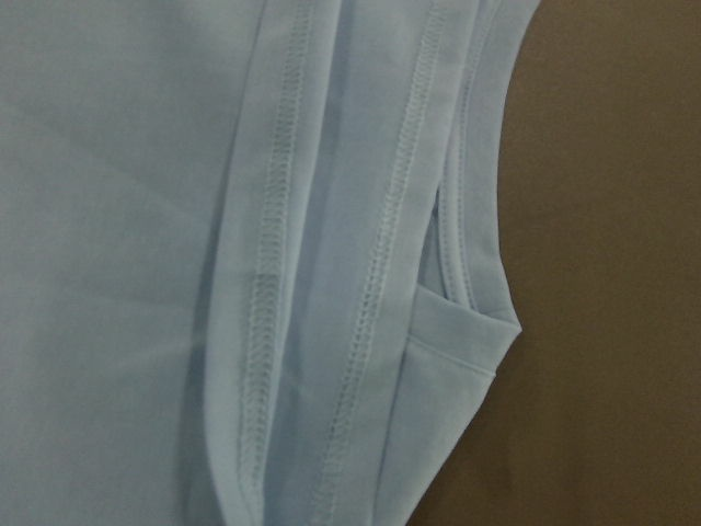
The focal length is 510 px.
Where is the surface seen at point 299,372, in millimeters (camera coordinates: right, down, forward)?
(-17, 36, 162)

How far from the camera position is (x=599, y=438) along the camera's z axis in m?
0.18

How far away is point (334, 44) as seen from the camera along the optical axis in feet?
0.63

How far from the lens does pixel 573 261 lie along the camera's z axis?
0.628 feet

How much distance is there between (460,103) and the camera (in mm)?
197

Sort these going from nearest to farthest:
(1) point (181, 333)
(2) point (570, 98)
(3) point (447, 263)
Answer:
(1) point (181, 333) → (3) point (447, 263) → (2) point (570, 98)

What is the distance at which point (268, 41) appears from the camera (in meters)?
0.19

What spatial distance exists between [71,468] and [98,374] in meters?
0.03

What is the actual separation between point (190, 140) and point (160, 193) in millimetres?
21

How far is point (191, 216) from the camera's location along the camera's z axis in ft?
0.55

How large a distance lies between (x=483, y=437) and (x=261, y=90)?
0.14 meters

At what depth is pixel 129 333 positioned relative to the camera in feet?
0.51

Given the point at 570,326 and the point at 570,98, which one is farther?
the point at 570,98

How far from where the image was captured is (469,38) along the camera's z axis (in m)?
0.20

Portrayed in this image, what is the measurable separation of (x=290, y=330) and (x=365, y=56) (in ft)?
0.35

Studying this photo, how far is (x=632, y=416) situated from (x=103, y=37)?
0.758 ft

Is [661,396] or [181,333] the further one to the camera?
[661,396]

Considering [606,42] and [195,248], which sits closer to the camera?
[195,248]

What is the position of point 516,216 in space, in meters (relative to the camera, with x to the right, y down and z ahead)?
(0.062, -0.017, 0.191)

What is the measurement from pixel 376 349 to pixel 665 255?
12.3 cm

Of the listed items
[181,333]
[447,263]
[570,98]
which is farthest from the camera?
[570,98]

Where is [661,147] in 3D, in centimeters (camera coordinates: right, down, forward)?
(12.9, -4.7, 21.0)

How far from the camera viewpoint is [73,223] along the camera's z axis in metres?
0.16
